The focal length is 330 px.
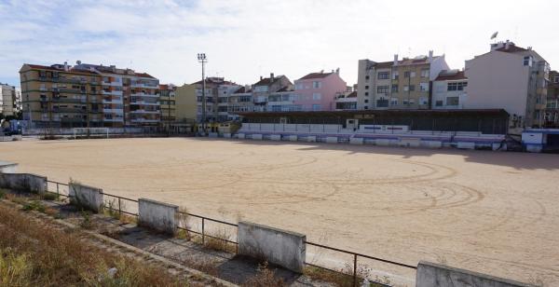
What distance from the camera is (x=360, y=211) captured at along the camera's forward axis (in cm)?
1571

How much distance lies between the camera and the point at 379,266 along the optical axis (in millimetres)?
9672

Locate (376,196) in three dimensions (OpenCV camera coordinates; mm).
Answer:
(5562, 3007, 18750)

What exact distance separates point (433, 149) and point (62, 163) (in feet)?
156

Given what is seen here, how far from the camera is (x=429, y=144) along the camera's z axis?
52781 mm

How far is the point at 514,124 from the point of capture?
172 ft

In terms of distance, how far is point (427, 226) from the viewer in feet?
43.8

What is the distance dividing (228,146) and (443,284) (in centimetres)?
4787

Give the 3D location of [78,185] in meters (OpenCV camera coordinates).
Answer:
(-8.74, 1.84, 14.28)

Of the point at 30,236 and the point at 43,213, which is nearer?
the point at 30,236

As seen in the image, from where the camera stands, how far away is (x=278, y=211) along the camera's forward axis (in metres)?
15.7

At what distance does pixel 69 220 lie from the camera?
1243cm

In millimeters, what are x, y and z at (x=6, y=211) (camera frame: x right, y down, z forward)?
(-9426, 2336, 11352)

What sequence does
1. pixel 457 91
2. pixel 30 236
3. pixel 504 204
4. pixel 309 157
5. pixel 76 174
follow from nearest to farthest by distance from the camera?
1. pixel 30 236
2. pixel 504 204
3. pixel 76 174
4. pixel 309 157
5. pixel 457 91

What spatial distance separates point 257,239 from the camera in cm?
915

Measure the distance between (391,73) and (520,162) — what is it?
1596 inches

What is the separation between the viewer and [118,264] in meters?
6.75

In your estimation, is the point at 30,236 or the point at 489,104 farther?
the point at 489,104

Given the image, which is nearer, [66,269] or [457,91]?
[66,269]

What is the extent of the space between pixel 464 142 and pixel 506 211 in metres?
39.4

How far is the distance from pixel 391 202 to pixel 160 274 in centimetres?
1328

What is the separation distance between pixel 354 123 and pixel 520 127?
2785 cm

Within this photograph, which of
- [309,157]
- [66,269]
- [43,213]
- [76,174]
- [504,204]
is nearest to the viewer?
[66,269]
